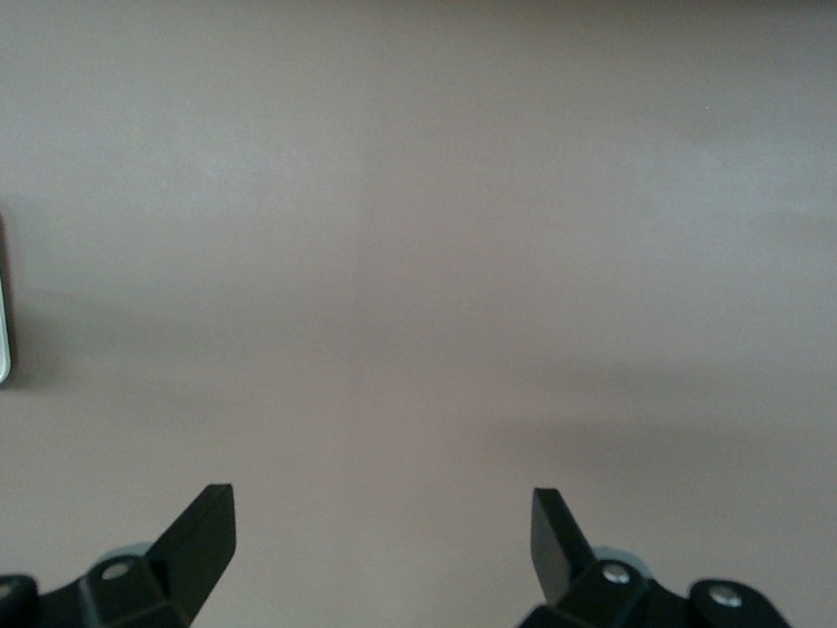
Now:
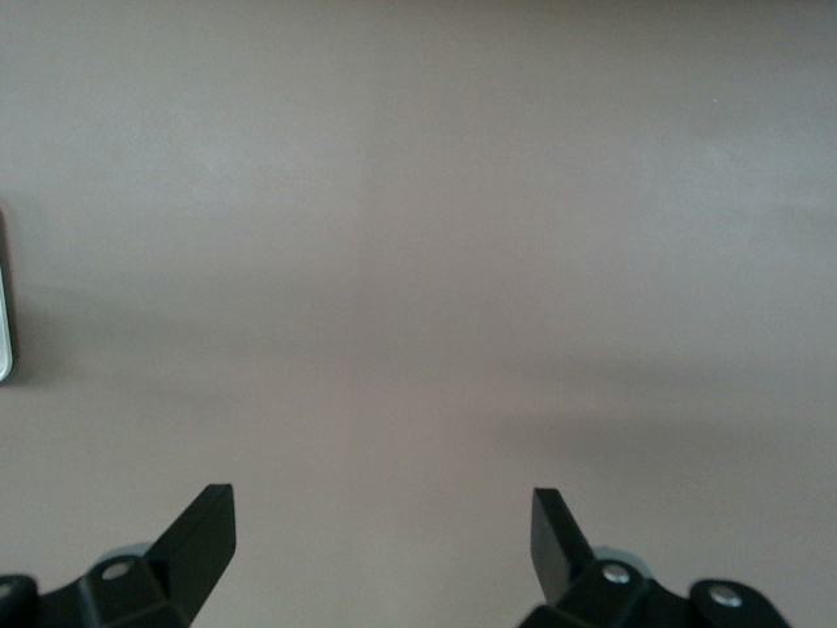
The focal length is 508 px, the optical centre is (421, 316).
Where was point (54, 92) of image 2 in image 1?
[54, 97]
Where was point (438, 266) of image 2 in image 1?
[435, 270]
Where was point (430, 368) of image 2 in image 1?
[427, 371]
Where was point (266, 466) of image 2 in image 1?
[263, 469]
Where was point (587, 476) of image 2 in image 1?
[583, 479]
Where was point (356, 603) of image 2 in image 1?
[353, 607]
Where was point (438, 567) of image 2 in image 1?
[435, 570]
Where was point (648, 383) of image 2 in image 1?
[642, 387]
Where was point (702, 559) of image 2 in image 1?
[698, 561]
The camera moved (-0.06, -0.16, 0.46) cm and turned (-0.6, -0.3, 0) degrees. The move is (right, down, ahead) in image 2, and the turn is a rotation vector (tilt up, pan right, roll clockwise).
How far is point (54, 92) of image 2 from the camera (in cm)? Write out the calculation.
Match in image 1: (54, 97)
Lens distortion: small
With the camera's turn undone = (54, 97) rotated by (0.6, 0.3, 0) degrees = (56, 92)
Disparity in x = 56 - 54 = 2 px, too small to triangulate
Depth by eye ≈ 52.8 cm
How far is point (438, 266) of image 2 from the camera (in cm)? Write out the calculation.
Match in image 1: (435, 270)
Lens distortion: small
With the camera's turn undone = (435, 270) rotated by (0.6, 0.3, 0) degrees = (438, 265)
Disparity in y = 265 - 266 = -1 px, too small to triangulate
Depth by eye ≈ 54.9 cm
